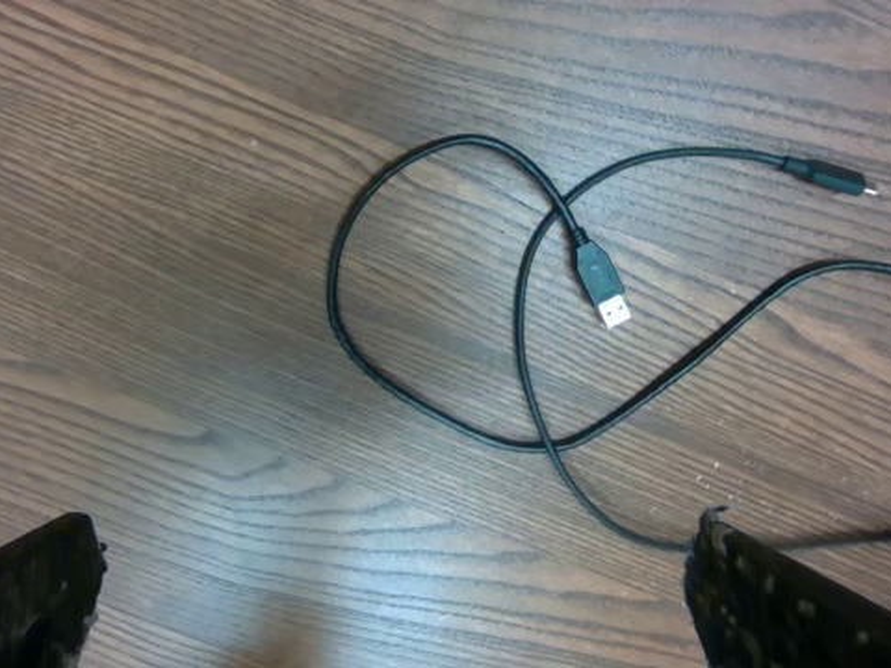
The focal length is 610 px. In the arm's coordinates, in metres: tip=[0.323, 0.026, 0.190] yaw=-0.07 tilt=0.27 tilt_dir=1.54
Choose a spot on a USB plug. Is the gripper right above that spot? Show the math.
USB plug: at (593, 262)
Going straight down, the gripper lands at: (402, 328)
Offset right in the image ≈ 0.086 m
Offset up in the image ≈ 0.033 m
Image right, in the arm's axes = (cos(yaw), sin(yaw)) = (cos(-0.07), sin(-0.07)) = (0.998, -0.070)
Image up, in the arm's axes = (-sin(yaw), cos(yaw)) = (0.070, 0.998)
Move = offset right × image right + offset up × image up = 0.086 × (0.998, -0.070) + 0.033 × (0.070, 0.998) = (0.088, 0.027) m
Goal = tip + move = (0.323, 0.026) + (0.088, 0.027) = (0.411, 0.053) m
Distance to move = √(0.088² + 0.027²) = 0.092 m
Lined up (within 0.02 m)? 0.092 ≥ 0.02, so no
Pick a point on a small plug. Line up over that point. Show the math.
Small plug: at (839, 179)
Going straight down, the gripper lands at: (402, 328)
Offset right in the image ≈ 0.193 m
Offset up in the image ≈ 0.072 m
Image right, in the arm's axes = (cos(yaw), sin(yaw)) = (cos(-0.07), sin(-0.07)) = (0.998, -0.070)
Image up, in the arm's axes = (-sin(yaw), cos(yaw)) = (0.070, 0.998)
Move = offset right × image right + offset up × image up = 0.193 × (0.998, -0.070) + 0.072 × (0.070, 0.998) = (0.198, 0.058) m
Goal = tip + move = (0.323, 0.026) + (0.198, 0.058) = (0.521, 0.084) m
Distance to move = √(0.198² + 0.058²) = 0.206 m
Lined up before the move (within 0.02 m)? 0.206 ≥ 0.02, so no
